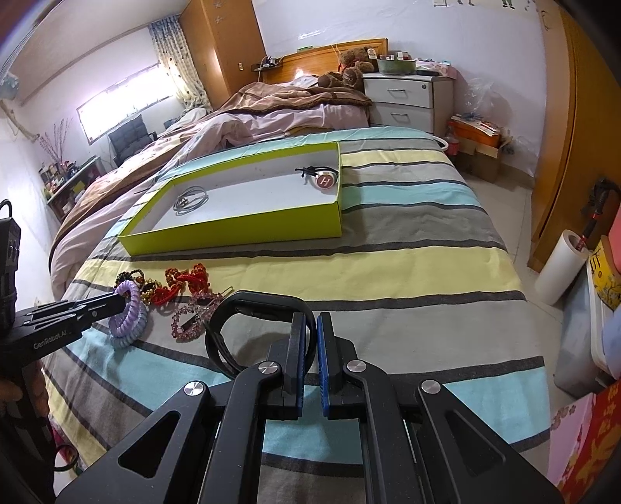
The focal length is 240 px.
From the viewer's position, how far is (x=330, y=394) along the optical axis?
6.4cm

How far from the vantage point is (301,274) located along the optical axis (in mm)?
181

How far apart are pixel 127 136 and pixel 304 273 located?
115.49 inches

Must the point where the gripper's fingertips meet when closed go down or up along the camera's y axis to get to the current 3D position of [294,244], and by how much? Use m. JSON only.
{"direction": "up", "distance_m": 0.050}

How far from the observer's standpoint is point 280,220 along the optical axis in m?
0.191

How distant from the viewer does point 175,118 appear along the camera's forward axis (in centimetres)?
222.5

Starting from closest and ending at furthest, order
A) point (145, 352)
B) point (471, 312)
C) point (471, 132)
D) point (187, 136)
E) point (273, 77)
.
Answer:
1. point (471, 312)
2. point (145, 352)
3. point (471, 132)
4. point (187, 136)
5. point (273, 77)

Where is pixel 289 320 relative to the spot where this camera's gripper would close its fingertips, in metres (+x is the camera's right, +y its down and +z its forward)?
(-0.012, -0.002, 0.005)

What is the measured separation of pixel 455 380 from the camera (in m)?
0.101

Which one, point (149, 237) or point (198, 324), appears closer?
point (198, 324)

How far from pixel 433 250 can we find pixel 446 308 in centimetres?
5.2

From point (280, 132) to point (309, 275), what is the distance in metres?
0.948

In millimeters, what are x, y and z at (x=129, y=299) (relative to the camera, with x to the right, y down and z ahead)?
(-177, 39, 186)

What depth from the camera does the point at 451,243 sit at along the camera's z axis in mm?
167

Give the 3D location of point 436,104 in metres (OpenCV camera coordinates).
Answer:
(0.639, -0.779, 0.874)

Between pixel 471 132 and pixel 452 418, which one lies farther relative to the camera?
pixel 471 132

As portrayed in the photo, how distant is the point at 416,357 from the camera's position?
0.387 feet

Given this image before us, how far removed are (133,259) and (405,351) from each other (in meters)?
0.316

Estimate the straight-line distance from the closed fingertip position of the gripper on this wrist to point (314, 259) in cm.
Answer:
7.1

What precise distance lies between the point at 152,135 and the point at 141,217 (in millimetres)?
2579

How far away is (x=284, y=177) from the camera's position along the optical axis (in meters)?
0.299

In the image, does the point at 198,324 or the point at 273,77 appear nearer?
the point at 198,324

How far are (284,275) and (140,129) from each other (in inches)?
115.20

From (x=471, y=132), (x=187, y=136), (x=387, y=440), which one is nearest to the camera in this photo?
(x=387, y=440)

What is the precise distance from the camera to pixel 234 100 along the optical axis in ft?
5.974

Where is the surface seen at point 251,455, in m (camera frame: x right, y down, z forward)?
(-0.013, 0.044, 0.039)

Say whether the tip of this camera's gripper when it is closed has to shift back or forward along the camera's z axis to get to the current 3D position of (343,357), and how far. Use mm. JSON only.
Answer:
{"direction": "back", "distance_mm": 49}
